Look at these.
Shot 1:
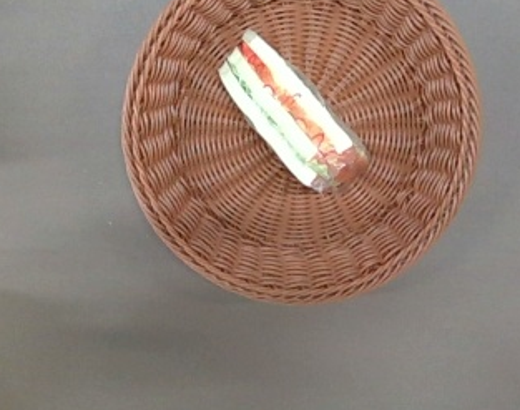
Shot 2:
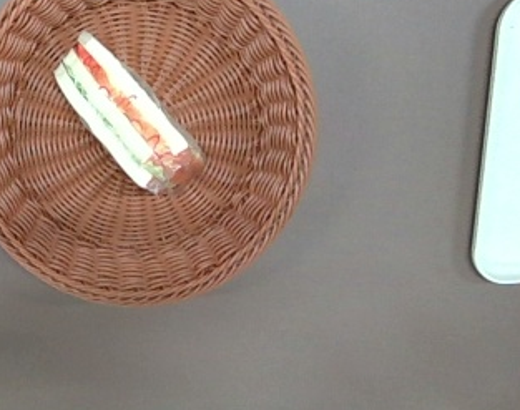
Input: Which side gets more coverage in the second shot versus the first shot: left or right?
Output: Right
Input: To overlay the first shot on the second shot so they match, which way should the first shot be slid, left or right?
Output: Left
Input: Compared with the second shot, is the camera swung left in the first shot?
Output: Yes
